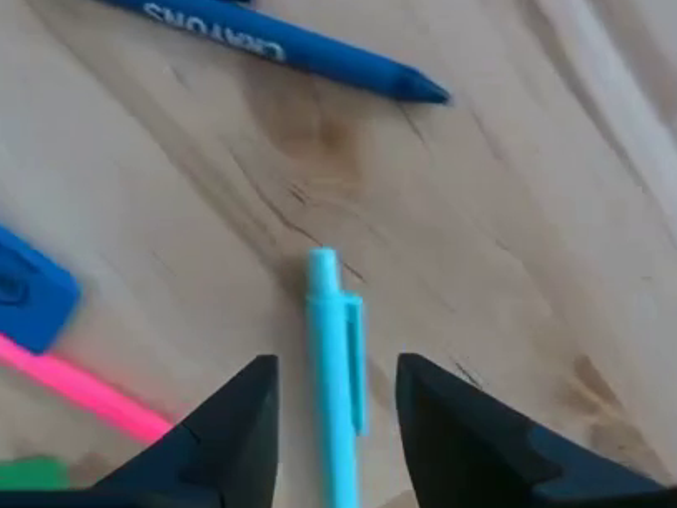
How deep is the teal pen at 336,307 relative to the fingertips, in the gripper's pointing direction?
About 2.6 cm along the axis.
